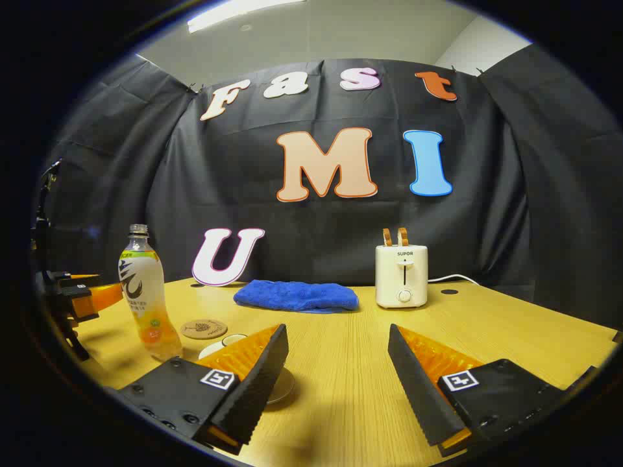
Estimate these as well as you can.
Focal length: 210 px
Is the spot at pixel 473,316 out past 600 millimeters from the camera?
nope
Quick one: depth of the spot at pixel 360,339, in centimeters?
about 30.6 centimeters
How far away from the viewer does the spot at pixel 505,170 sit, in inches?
about 19.6 inches
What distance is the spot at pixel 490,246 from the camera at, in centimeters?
about 52.3 centimeters
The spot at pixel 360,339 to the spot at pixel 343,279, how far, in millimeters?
about 433 millimeters
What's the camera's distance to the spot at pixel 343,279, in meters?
about 0.738 meters
